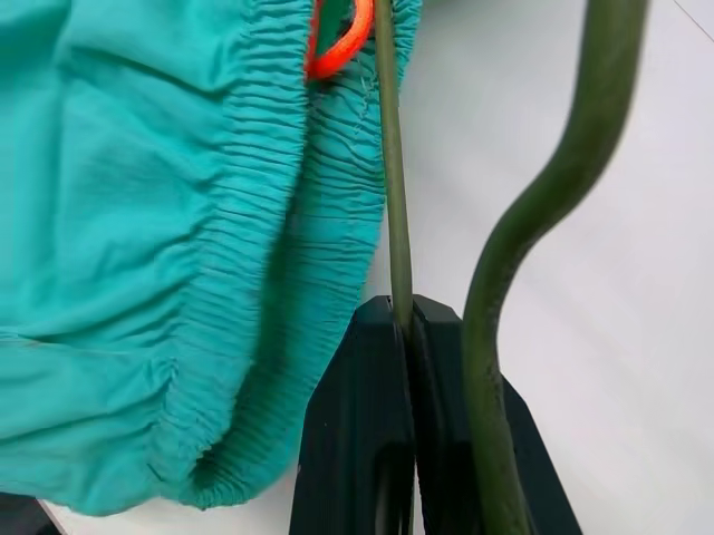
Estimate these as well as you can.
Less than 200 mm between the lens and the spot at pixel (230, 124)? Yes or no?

yes

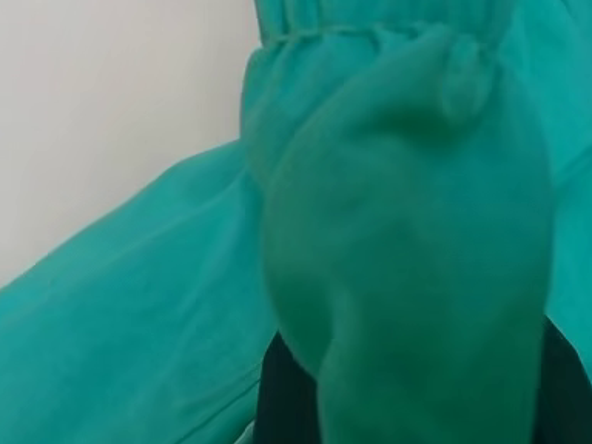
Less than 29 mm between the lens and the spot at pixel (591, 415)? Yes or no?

no

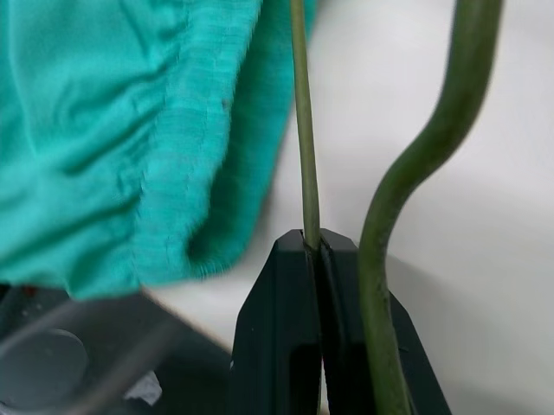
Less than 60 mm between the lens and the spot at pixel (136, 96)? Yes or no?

no

